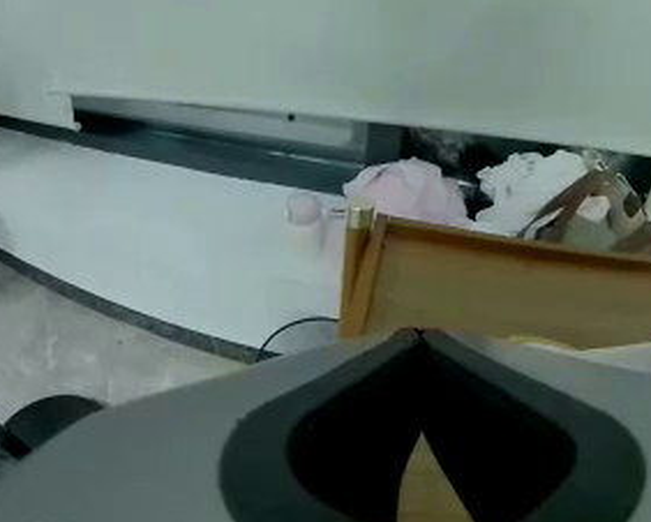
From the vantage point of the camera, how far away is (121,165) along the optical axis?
0.97m

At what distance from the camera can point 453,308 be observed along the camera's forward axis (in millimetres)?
273

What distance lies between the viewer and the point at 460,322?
0.26 m

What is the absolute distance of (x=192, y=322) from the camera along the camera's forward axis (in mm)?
954

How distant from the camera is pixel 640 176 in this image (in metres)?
0.68

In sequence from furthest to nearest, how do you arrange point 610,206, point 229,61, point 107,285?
point 107,285 > point 229,61 > point 610,206

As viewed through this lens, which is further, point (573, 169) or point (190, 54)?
point (190, 54)

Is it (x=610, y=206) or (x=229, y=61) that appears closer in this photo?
(x=610, y=206)

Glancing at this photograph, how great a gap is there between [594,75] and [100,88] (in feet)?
3.56

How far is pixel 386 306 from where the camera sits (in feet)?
0.90

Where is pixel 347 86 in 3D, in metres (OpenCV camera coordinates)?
(0.031, -0.327, 0.607)

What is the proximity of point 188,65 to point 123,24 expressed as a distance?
17.6 cm

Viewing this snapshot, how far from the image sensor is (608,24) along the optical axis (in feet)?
1.29

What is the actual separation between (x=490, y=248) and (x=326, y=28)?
48.6 cm

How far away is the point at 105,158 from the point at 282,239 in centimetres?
63.0

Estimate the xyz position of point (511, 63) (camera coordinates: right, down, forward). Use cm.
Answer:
(33.2, -35.4, 50.1)

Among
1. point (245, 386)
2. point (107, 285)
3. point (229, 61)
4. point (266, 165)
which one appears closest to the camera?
point (245, 386)

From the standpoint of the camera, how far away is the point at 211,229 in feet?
2.82

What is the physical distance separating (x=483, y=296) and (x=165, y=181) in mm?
887

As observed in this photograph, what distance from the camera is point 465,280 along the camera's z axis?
0.29 metres

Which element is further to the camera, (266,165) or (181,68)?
(266,165)

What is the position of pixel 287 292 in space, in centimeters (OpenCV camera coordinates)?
(-8.5, 7.0, 82.0)

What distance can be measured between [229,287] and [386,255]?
0.61 meters
